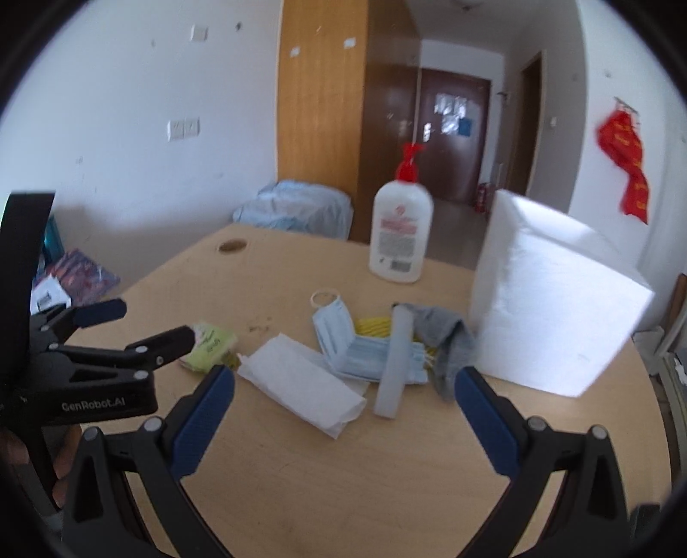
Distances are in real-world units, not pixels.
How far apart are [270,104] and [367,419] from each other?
173.9cm

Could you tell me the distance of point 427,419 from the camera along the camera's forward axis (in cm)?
20.6

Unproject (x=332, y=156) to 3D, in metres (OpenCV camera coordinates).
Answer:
(-0.076, -0.814, 1.435)

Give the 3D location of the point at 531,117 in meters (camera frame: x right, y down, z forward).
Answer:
(1.760, -1.646, 1.576)

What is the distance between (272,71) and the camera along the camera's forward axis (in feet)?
3.781

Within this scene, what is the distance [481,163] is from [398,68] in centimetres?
203.0

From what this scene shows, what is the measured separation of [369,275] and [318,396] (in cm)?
22.6

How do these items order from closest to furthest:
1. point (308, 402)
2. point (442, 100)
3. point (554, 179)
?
point (308, 402) → point (554, 179) → point (442, 100)

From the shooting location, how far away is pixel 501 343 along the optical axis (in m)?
0.210

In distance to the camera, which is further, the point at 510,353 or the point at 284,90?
the point at 284,90

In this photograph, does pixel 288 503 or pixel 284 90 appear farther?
pixel 284 90

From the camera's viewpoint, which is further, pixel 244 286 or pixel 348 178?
pixel 348 178

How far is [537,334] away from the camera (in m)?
0.186

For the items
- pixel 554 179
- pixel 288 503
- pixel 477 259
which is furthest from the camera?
pixel 477 259

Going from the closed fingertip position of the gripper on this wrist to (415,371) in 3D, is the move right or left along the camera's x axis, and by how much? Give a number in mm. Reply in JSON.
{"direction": "right", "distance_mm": 64}

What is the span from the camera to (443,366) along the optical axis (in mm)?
231

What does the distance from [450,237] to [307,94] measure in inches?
72.80

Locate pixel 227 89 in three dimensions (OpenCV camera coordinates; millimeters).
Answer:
(-600, -1035, 945)

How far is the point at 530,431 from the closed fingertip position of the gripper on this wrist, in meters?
0.091

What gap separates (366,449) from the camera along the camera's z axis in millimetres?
184

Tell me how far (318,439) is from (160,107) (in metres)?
1.251

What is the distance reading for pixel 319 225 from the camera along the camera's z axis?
52.39 inches

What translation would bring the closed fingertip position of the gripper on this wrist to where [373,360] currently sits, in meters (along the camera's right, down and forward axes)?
(0.024, 0.023, 0.096)

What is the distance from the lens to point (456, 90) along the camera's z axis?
256.3cm

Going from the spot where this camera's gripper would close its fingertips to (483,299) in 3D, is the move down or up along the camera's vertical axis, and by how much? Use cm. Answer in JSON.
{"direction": "up", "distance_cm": 3.0}

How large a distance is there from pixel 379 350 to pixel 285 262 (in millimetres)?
251

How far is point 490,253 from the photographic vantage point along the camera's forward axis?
24.7 centimetres
